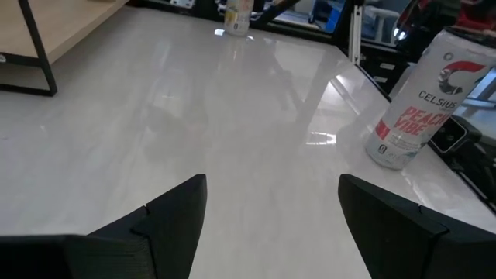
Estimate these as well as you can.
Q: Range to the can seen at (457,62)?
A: Roughly 22.4 cm from the viewpoint.
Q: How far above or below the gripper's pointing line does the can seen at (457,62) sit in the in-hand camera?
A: Jog 4.7 cm up.
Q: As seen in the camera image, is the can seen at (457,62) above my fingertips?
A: Yes.
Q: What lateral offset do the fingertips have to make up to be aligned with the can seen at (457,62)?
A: Roughly 17.7 cm to the right for the can seen at (457,62).
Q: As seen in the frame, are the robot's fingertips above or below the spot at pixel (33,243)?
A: In the frame, the robot's fingertips are above the spot at pixel (33,243).
